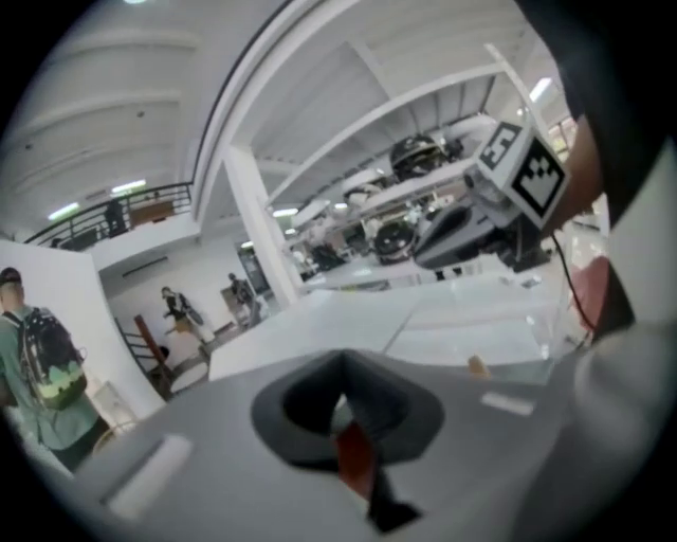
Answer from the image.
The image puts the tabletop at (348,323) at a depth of 0.52 m.
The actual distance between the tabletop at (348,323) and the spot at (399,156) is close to 0.81 m.
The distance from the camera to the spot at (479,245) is 0.13 m.
